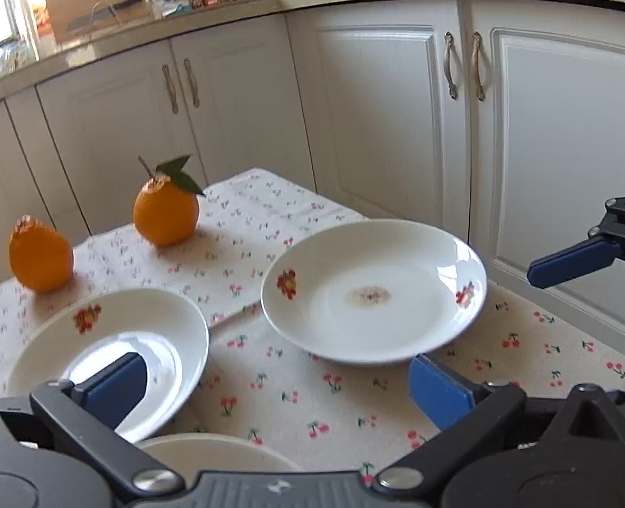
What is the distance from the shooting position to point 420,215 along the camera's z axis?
3.571ft

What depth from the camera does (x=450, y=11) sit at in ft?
2.301

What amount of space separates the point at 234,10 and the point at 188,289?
93.4 cm

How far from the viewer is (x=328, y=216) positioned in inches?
19.42

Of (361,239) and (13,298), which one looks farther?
(13,298)

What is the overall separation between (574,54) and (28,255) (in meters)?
0.865

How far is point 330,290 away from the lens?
14.84 inches

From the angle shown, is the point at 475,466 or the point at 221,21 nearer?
the point at 475,466

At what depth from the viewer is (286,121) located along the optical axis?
4.242ft

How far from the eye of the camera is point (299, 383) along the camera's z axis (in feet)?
0.953

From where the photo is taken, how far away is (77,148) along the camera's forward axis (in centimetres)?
94.4

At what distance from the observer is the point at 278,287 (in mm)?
349

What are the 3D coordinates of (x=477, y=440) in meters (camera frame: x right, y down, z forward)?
(0.032, 0.035, 0.069)

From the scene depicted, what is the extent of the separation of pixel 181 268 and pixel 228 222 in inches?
3.97

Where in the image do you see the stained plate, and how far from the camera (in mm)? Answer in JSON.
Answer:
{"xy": [373, 297], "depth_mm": 352}

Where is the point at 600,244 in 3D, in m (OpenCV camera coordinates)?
(0.156, -0.005, 0.187)

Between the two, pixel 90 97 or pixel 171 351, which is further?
pixel 90 97

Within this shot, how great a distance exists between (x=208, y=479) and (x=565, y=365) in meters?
0.292
